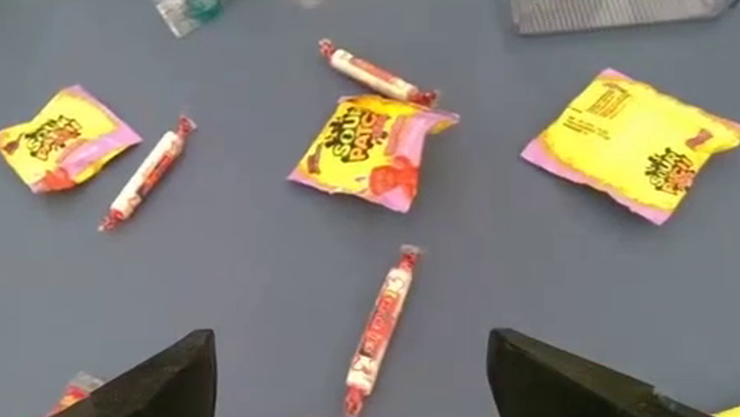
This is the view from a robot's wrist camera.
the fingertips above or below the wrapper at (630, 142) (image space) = Below.
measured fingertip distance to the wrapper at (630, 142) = 234 mm.
